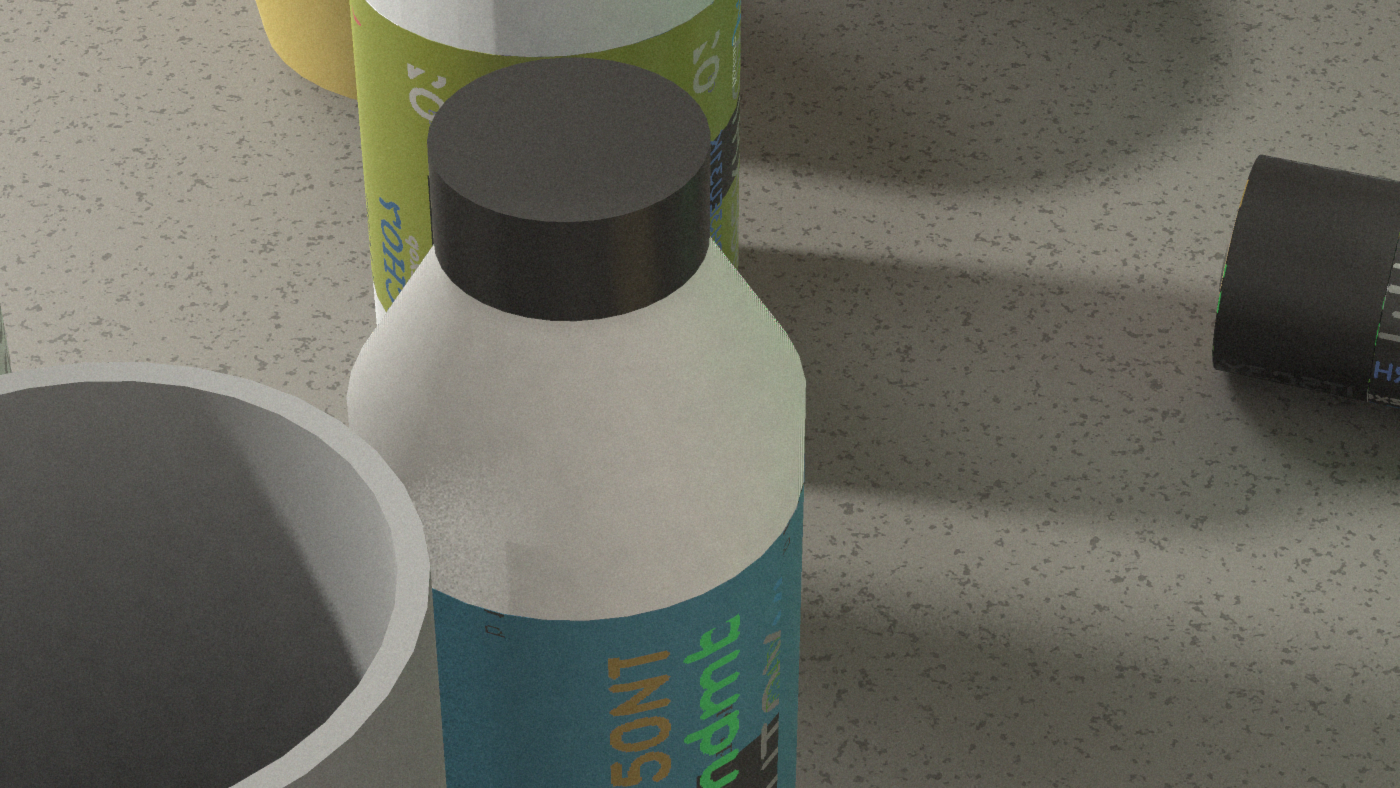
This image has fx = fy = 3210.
> Is the spot at pixel <1311, 444> further away from the camera than the bottle at pixel <594, 445>?
a) No
b) Yes
b) Yes
> i need the depth for the spot at pixel <342, 40>
a) 34 cm
b) 85 cm
c) 134 cm
d) 53 cm
d) 53 cm
> distance from camera to the spot at pixel <437, 596>?
a) 35 cm
b) 77 cm
c) 169 cm
d) 369 cm
a) 35 cm
> distance from camera to the spot at pixel <306, 43>?
a) 34 cm
b) 54 cm
b) 54 cm
> Please tell me the depth of the spot at pixel <577, 328> as seen from the camera.
a) 132 cm
b) 67 cm
c) 34 cm
c) 34 cm
> How far does the spot at pixel <440, 773> lie from the point of view of this shot?
a) 31 cm
b) 15 cm
c) 8 cm
a) 31 cm
